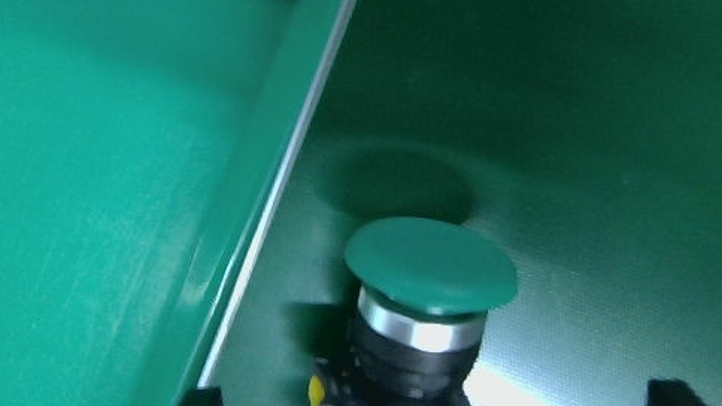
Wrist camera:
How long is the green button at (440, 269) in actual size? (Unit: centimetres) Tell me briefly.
The estimate for the length of the green button at (440, 269) is 3.9 cm.
